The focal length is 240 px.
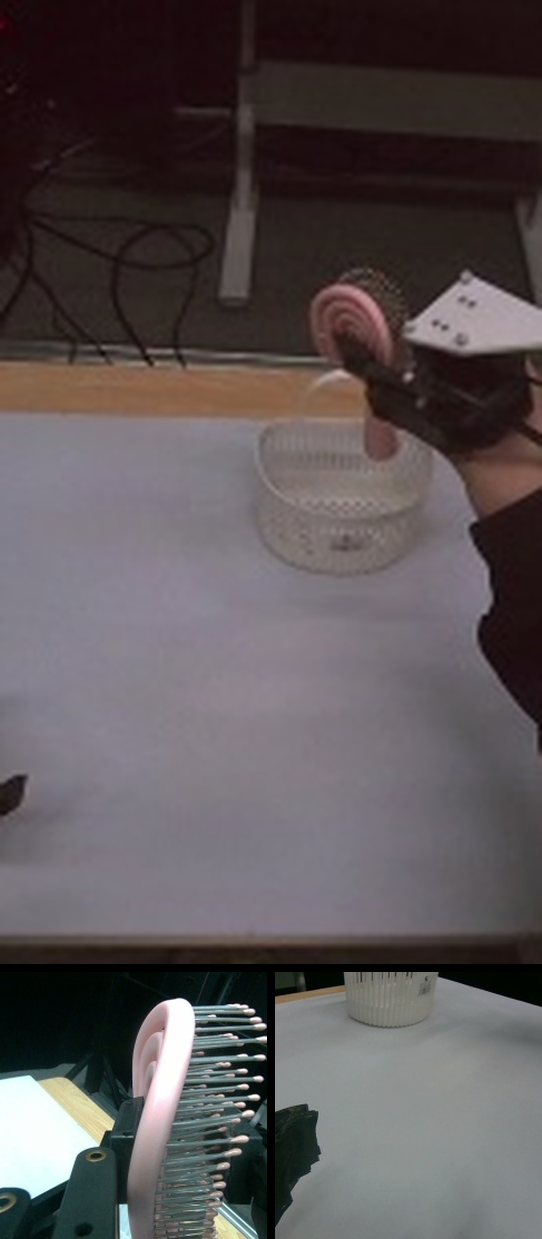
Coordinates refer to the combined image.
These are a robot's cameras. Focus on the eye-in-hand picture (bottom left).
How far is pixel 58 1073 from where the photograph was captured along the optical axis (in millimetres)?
1511

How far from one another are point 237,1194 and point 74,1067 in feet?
4.877

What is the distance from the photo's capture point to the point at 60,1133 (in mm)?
472

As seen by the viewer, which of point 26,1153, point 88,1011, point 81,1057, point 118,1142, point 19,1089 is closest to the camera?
point 118,1142

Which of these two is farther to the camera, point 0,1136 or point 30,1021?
point 30,1021

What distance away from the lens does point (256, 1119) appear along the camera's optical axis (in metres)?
1.536

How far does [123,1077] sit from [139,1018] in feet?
1.306

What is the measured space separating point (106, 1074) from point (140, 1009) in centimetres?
46.2

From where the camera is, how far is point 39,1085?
22.67 inches

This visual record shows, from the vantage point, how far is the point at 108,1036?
1492 millimetres

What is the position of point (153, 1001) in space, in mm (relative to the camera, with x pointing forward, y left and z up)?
(1295, -113, 561)

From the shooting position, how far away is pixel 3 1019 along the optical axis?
113.8 centimetres

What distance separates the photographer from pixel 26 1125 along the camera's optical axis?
0.468 m

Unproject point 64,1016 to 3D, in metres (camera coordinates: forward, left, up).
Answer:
(1.323, 0.364, 0.481)

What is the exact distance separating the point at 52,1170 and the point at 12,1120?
0.452 ft

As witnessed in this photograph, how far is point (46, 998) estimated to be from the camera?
1.197 m

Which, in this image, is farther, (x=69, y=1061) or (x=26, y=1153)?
(x=69, y=1061)

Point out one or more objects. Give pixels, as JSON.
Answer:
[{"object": "pink hairbrush", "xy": [160, 1083]}]
